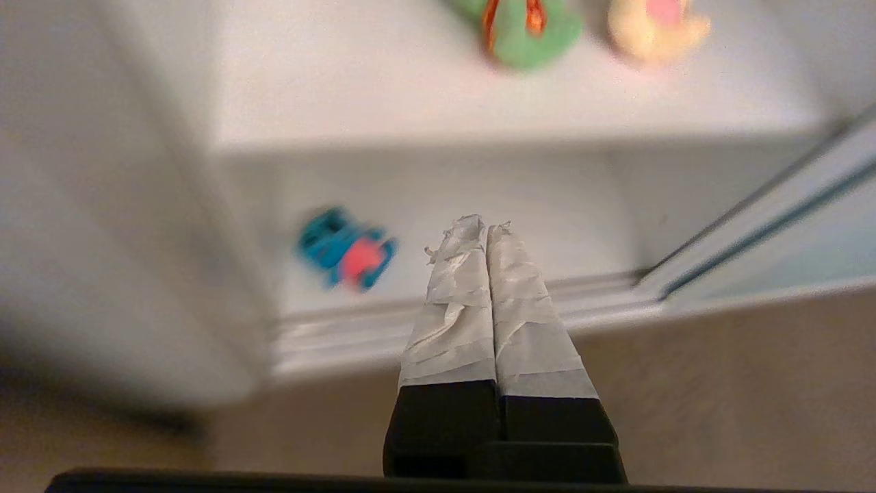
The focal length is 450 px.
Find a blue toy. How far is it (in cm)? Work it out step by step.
Location: (345, 248)
Edges: (301, 230), (384, 271)
Size in pixels = √((384 - 301)² + (271 - 230)²) = 93 px
True size ≈ 15.8 cm
Distance = focal length · true size / size in pixels = 450 · 15.8 / 93 = 76.5 cm
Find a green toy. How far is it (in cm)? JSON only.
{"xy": [526, 31], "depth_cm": 45.2}
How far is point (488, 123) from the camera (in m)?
0.440
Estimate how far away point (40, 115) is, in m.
0.231
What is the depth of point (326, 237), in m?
0.750
